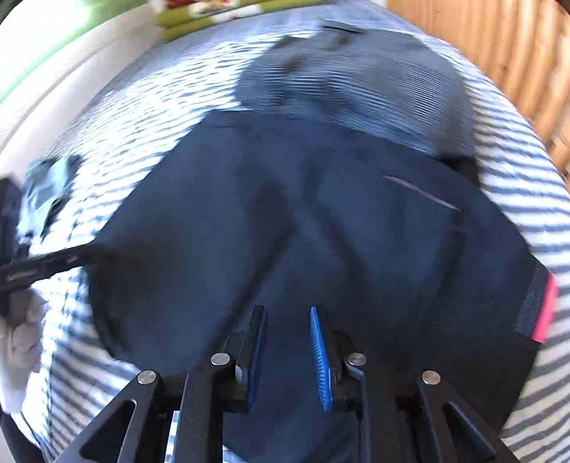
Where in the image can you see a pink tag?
(544, 311)

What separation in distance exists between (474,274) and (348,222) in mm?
103

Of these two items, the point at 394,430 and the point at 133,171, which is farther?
the point at 133,171

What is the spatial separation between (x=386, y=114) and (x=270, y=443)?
238 millimetres

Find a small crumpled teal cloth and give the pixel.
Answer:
[49, 189]

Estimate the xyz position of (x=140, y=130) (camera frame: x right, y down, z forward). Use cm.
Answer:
(-26.1, -19.0, 36.0)

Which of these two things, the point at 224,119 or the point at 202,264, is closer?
the point at 202,264

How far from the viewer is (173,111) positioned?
35.8cm

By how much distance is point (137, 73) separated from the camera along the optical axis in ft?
2.254

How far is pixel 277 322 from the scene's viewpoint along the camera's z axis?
0.150 m

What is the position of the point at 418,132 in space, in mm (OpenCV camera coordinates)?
(97, -74, 148)

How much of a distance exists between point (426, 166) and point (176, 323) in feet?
0.777

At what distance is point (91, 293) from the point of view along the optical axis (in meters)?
0.201

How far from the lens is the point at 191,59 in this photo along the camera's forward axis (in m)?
0.525

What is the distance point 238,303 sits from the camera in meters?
0.163

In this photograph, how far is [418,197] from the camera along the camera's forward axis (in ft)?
0.544

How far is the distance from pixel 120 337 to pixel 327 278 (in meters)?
0.194

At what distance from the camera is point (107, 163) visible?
339 mm

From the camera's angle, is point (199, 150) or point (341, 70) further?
point (199, 150)
